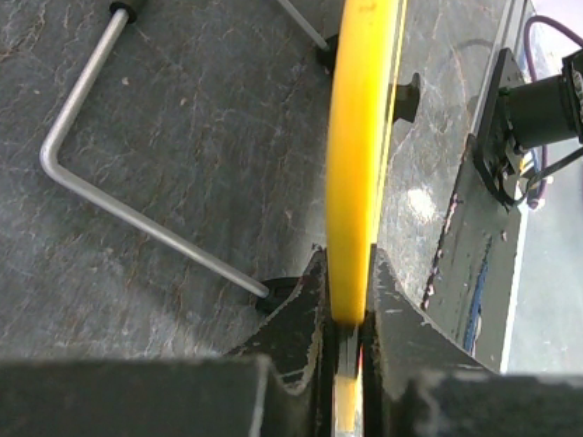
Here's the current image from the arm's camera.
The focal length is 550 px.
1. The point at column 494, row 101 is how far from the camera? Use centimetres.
49.7 centimetres
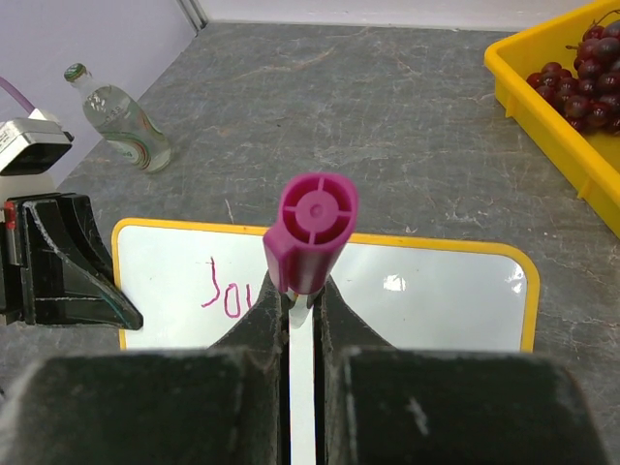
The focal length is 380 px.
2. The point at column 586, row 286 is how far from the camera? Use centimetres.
31.4 centimetres
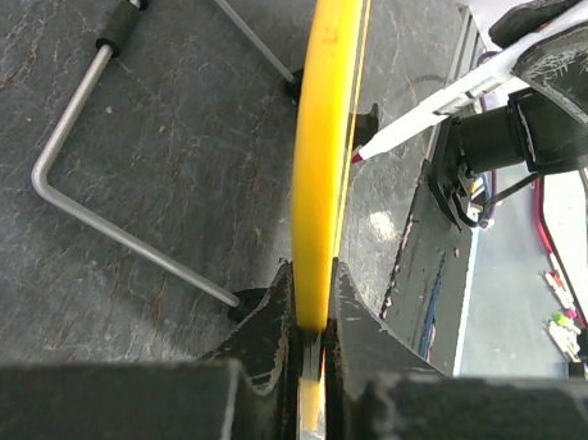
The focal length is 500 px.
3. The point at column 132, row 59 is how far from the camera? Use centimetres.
22.4 centimetres
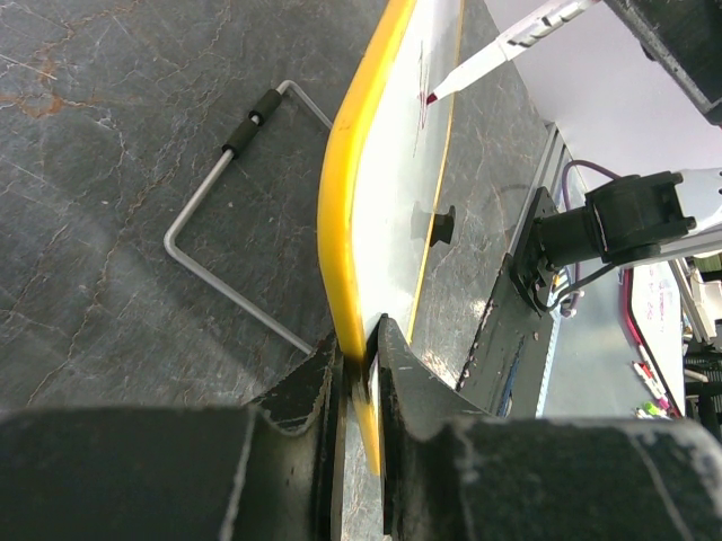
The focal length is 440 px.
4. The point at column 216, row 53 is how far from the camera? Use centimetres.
25.8 centimetres
